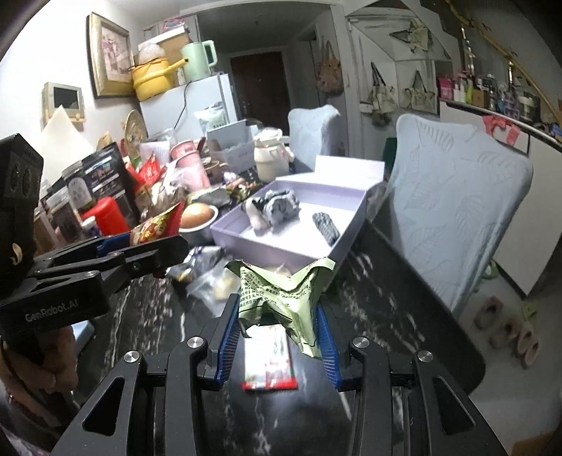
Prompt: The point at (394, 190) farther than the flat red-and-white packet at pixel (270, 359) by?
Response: about 39.7 centimetres

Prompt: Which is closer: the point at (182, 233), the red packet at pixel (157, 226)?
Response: the red packet at pixel (157, 226)

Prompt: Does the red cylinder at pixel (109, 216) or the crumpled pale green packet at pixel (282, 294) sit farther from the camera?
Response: the red cylinder

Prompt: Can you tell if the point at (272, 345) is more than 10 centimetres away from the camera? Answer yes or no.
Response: yes

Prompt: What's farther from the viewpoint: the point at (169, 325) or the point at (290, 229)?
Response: the point at (290, 229)

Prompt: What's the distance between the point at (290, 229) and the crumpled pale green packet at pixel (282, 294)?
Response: about 33.2 centimetres

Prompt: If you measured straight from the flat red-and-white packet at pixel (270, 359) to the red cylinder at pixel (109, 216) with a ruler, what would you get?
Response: about 44.6 centimetres

